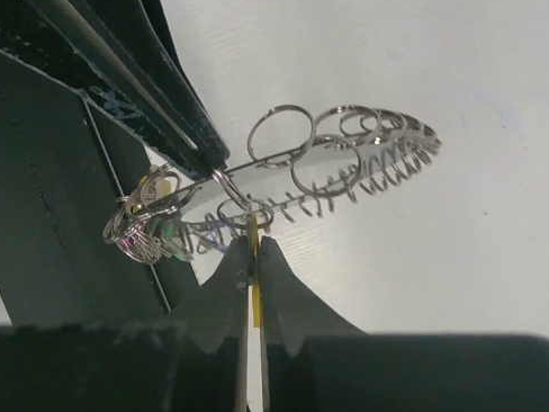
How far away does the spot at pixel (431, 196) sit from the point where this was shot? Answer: The spot at pixel (431, 196) sits about 15.3 inches away.
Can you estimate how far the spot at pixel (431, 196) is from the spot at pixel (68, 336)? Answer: Close to 15.3 inches.
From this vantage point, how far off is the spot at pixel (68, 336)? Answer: About 1.3 inches from the camera.
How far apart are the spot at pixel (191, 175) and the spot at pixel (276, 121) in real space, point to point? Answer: I'd say 10.7 inches.
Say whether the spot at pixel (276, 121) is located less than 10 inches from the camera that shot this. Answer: No
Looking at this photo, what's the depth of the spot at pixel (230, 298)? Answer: Roughly 3.7 inches.
